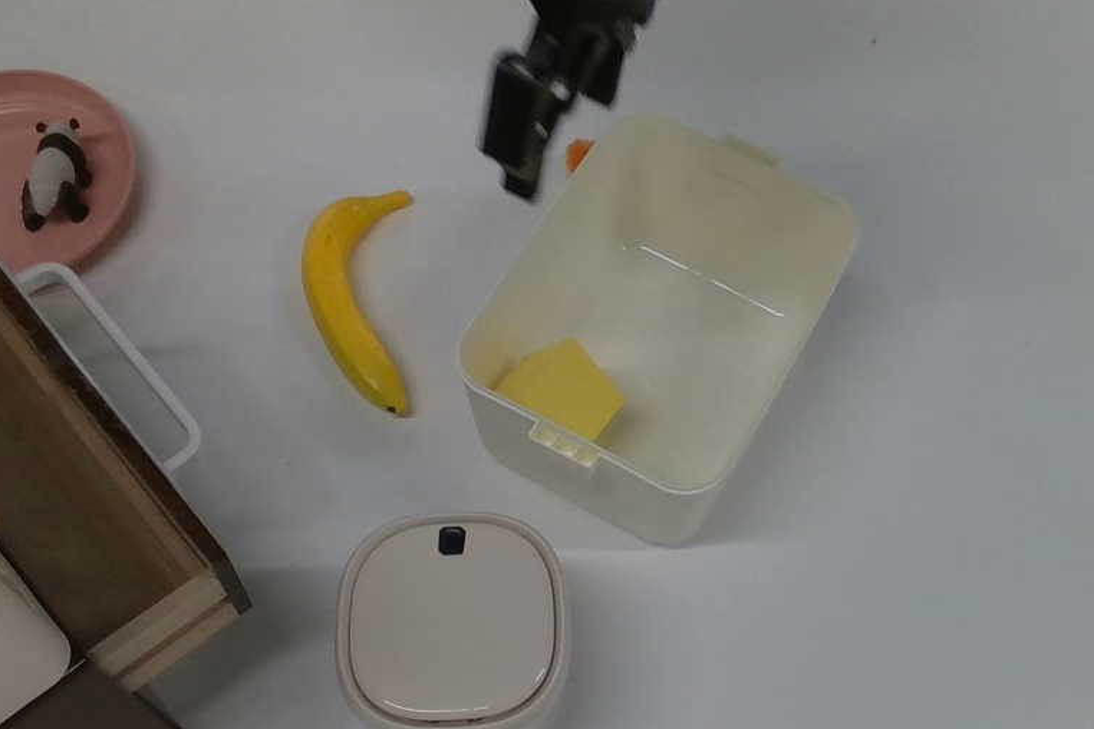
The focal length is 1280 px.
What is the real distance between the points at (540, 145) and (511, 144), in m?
0.020
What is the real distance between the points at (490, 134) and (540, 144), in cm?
2.9
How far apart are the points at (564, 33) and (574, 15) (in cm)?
1.3
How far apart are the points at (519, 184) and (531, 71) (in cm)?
8.6
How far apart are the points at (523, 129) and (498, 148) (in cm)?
2.1
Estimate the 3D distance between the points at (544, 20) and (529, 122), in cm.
4.9
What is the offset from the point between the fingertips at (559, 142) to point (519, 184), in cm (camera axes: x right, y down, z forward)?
-2.0, 3.2, -4.3
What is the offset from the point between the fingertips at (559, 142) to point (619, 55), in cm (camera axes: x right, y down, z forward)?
3.4, -4.8, -0.6
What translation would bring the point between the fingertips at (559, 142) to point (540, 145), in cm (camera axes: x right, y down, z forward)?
-0.8, 1.8, -6.9
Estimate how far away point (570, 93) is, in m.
0.647
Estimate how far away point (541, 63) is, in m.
0.606
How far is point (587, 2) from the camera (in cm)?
60.4
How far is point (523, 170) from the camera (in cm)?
67.3
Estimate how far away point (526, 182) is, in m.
0.684
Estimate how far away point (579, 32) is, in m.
0.631
